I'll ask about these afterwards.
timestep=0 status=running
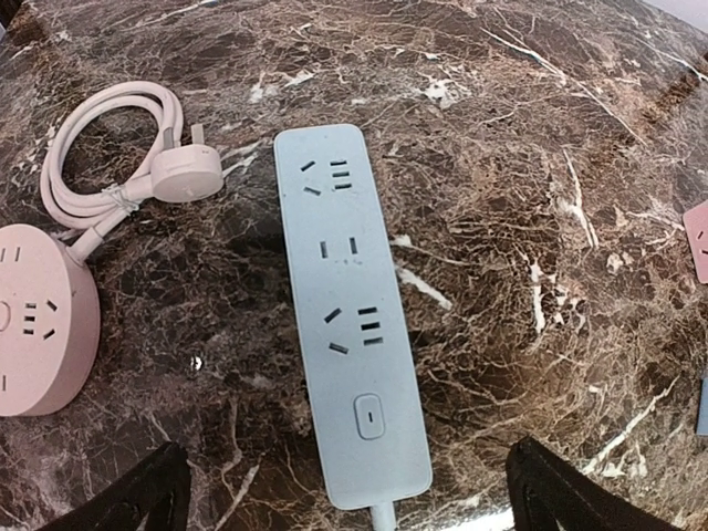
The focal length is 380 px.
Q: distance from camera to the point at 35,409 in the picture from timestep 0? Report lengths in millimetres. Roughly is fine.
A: 133 mm
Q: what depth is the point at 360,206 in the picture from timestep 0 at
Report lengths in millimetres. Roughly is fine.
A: 167 mm
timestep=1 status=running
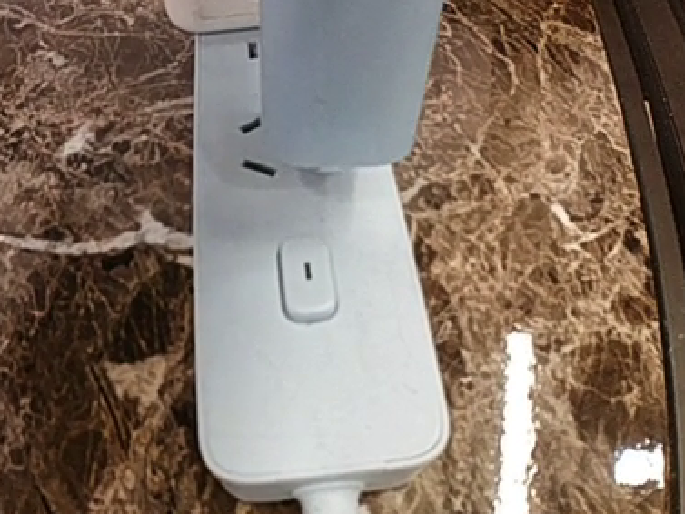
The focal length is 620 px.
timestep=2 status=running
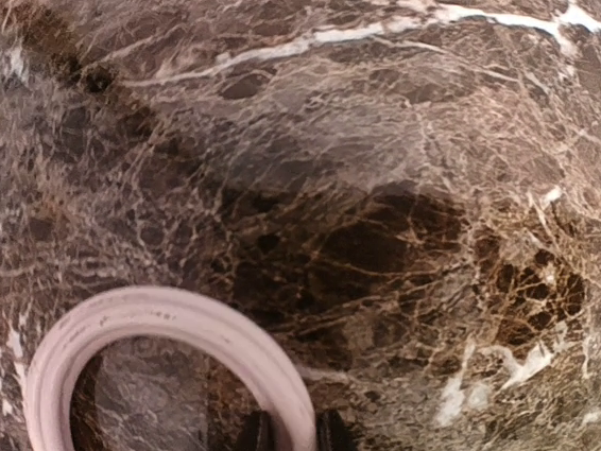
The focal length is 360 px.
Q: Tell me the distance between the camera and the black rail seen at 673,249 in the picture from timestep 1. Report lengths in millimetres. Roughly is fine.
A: 162 mm
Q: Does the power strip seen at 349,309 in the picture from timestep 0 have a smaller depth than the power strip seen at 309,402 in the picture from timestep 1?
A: no
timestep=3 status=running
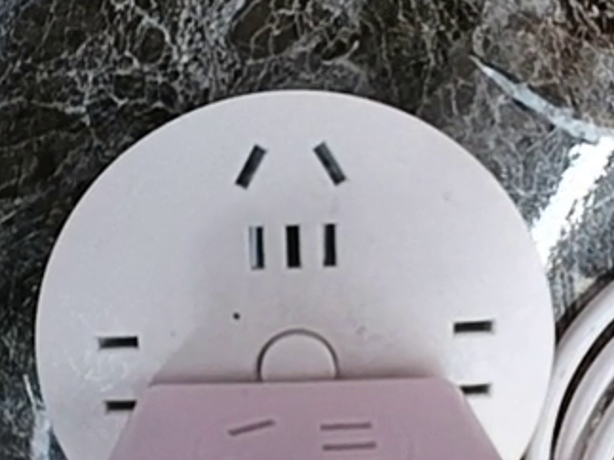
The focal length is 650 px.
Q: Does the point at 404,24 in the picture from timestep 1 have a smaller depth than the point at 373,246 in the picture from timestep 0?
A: yes
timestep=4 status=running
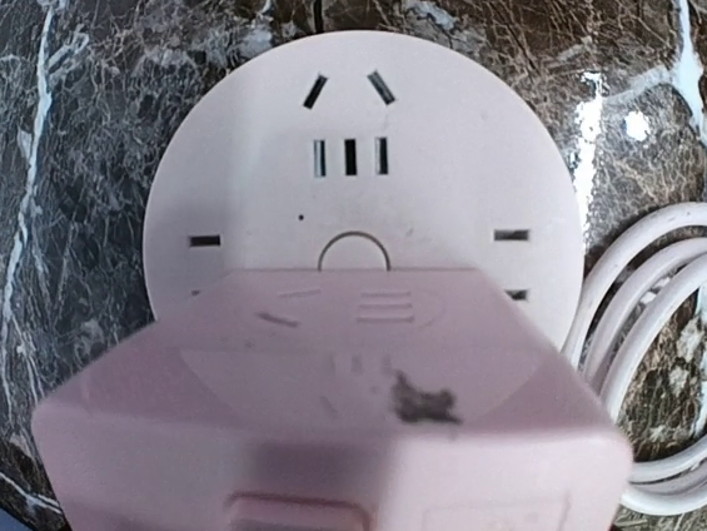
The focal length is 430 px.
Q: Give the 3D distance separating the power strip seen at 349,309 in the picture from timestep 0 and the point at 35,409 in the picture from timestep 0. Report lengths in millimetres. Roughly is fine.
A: 162 mm
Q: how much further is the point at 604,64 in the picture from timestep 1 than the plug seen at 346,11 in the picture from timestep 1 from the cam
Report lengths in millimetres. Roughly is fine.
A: 126 mm
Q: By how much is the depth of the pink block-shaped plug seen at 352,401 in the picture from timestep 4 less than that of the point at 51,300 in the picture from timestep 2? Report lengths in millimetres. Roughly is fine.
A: 67 mm
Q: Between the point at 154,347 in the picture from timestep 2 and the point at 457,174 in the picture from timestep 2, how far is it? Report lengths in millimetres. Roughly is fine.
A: 106 mm
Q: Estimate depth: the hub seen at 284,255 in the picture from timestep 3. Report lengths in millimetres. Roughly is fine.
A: 113 mm
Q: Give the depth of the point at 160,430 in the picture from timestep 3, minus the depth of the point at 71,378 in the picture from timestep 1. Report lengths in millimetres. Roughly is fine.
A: -39 mm
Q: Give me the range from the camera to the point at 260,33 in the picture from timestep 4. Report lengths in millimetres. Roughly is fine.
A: 109 mm
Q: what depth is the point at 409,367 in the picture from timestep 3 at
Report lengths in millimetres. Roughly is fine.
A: 116 mm
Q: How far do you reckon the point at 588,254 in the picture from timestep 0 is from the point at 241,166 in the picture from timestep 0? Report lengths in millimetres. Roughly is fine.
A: 212 mm
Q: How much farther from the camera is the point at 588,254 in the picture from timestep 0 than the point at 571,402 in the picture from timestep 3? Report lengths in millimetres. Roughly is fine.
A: 55 mm
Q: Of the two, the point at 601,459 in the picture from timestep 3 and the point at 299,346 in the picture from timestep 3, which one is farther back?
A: the point at 601,459 in the picture from timestep 3
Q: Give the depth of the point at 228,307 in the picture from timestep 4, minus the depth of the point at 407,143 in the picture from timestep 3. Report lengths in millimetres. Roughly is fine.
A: -48 mm
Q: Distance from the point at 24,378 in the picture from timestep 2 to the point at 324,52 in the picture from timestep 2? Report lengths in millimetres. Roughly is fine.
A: 159 mm
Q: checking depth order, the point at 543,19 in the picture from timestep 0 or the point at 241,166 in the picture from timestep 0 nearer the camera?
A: the point at 241,166 in the picture from timestep 0
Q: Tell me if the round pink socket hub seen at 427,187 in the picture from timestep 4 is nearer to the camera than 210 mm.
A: yes
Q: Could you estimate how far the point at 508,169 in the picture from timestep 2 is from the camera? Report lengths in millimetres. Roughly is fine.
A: 104 mm
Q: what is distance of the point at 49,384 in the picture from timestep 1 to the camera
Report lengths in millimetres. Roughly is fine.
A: 132 mm
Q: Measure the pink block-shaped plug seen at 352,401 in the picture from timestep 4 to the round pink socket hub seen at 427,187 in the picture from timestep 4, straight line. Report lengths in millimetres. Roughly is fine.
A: 57 mm
